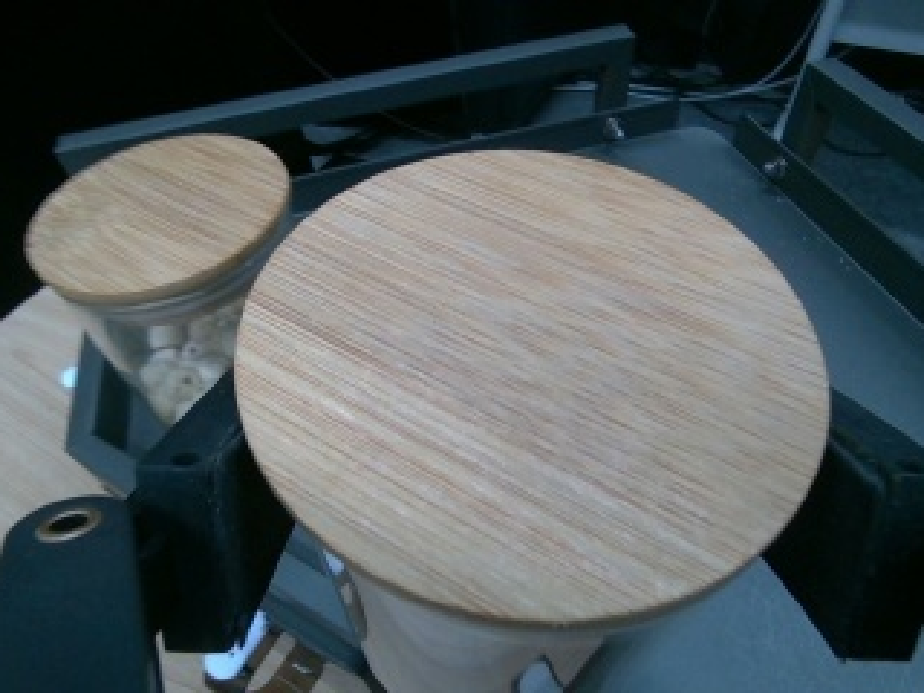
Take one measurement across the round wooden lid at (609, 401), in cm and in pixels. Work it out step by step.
Real size: about 6.3 cm
Edges: (240, 340), (824, 438)
Size in the image = sqrt((824 - 240)^2 + (438 - 340)^2) = 592 px
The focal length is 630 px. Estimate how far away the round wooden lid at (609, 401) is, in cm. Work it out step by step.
Depth = focal length * real size / size in the image = 630 * 6.3 / 592 = 6.7 cm
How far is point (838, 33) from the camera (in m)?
1.396
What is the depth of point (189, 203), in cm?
16.2
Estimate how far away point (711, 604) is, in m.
0.171
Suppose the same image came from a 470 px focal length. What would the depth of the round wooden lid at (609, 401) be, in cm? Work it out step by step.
Depth = focal length * real size / size in the image = 470 * 6.3 / 592 = 5.0 cm
